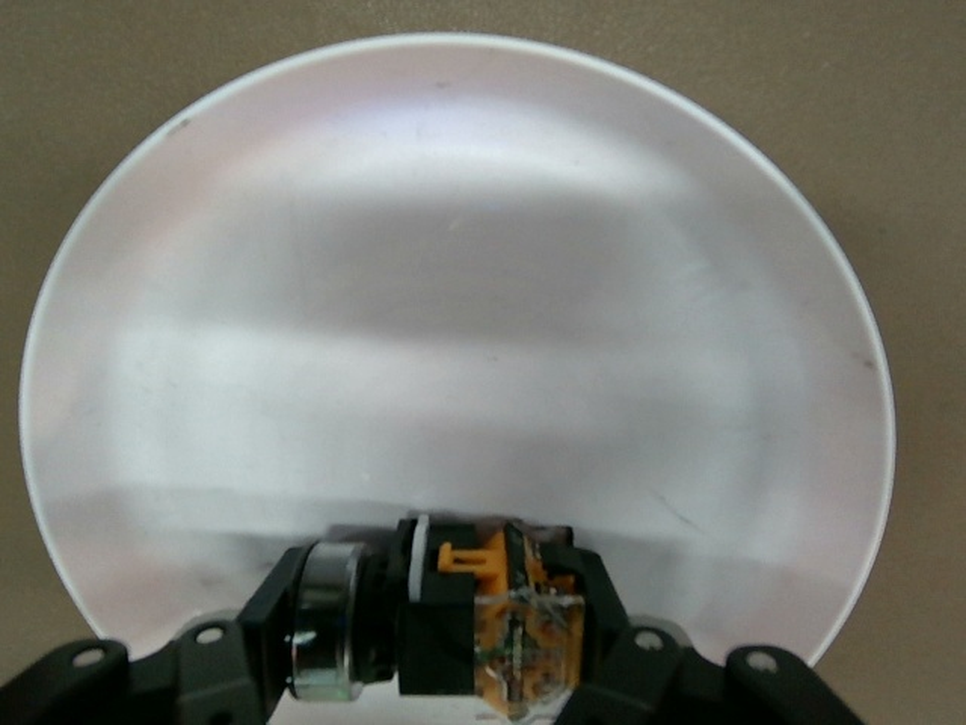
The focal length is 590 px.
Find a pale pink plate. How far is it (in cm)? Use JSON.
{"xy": [453, 302], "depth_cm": 12.9}
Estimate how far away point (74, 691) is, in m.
0.096
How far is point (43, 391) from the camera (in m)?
0.125
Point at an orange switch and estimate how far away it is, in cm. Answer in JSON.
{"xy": [506, 626], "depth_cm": 12.1}
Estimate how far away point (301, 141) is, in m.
0.116
